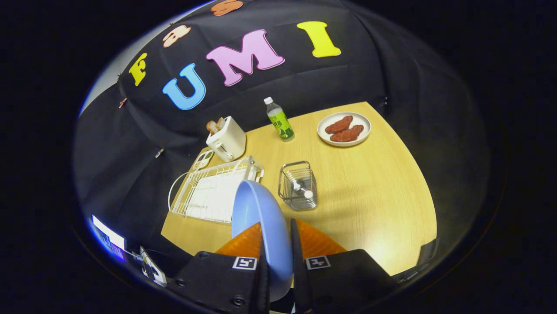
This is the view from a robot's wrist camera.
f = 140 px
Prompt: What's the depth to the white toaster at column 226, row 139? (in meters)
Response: About 0.546 meters from the camera.

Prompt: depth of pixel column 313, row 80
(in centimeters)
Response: Around 58.9 centimeters.

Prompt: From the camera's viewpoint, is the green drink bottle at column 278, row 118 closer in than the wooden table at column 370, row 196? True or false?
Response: false

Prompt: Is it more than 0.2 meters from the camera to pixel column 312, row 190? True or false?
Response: true

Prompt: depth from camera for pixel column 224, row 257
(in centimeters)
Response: Somewhere near 6.2 centimeters.

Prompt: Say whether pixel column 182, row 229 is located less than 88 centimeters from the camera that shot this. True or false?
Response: true

